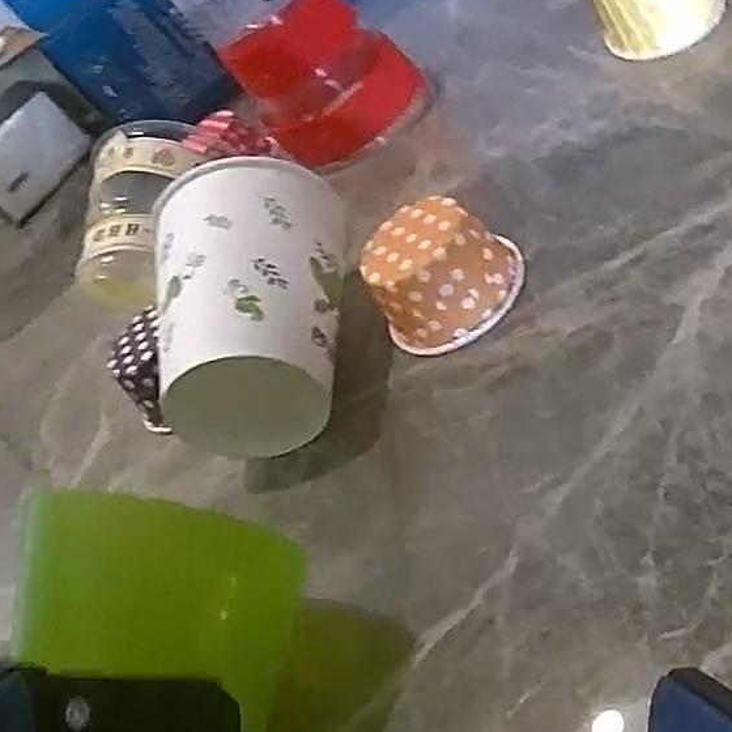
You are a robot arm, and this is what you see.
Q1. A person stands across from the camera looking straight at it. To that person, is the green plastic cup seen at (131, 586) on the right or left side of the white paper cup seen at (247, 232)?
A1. Right.

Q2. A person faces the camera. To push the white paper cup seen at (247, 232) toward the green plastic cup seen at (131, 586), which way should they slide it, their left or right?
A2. Right.

